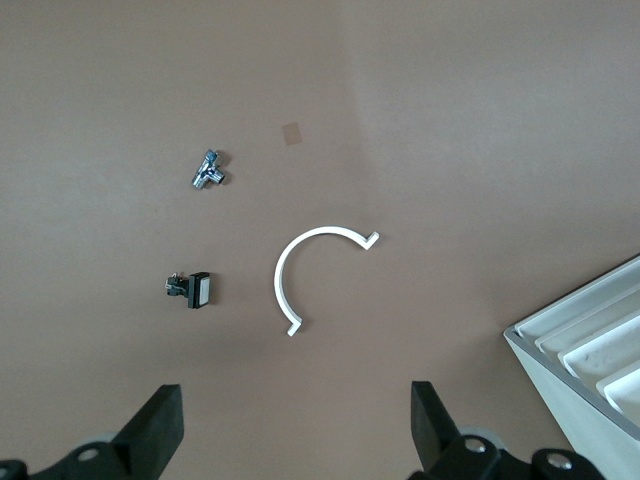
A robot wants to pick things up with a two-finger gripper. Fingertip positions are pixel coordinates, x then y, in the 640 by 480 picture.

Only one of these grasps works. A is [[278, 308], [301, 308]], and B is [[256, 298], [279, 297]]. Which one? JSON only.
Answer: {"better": "A", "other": "finger_hits_object"}

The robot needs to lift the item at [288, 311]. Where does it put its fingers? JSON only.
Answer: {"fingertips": [[269, 282], [290, 283]]}

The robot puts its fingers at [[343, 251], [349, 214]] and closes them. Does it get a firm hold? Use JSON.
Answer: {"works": true}

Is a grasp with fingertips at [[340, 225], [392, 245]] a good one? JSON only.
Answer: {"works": false, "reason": "slips"}

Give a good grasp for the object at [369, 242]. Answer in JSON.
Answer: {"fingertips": [[353, 214], [358, 261]]}

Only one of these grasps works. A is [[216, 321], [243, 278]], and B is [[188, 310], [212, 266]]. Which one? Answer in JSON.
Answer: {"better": "B", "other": "misses"}

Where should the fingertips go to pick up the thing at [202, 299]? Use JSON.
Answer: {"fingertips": [[184, 286], [220, 291]]}

